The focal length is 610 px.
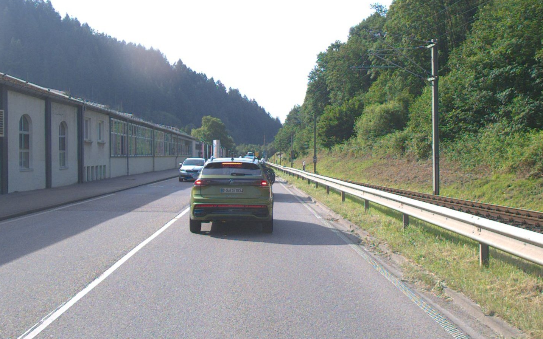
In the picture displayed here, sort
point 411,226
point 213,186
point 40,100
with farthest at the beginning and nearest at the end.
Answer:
point 40,100 → point 411,226 → point 213,186

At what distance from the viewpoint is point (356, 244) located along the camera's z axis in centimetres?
1131

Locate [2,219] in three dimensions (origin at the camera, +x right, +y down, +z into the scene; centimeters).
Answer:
(-630, 111, 1415)

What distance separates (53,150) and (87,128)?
6.94 metres

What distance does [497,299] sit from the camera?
634 centimetres

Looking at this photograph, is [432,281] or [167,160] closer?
[432,281]

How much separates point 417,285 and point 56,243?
631 cm

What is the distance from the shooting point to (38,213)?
16.5 meters

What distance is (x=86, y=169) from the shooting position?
3379 cm

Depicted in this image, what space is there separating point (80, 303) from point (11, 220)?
9230 mm

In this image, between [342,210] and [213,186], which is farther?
[342,210]

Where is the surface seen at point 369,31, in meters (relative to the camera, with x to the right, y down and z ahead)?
(4.93, -6.60, 30.65)

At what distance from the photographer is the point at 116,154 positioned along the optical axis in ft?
134

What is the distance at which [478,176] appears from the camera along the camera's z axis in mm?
38182

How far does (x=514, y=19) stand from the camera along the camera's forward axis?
3677 centimetres

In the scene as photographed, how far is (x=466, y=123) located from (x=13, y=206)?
36733mm

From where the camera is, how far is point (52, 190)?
2672 cm

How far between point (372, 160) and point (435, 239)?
5733cm

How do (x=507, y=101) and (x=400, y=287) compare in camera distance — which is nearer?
(x=400, y=287)

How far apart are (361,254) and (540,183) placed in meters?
24.6

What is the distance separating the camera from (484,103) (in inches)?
1654

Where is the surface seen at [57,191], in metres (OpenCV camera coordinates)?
(-9.01, 0.89, 25.55)

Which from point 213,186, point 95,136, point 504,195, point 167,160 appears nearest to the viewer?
point 213,186
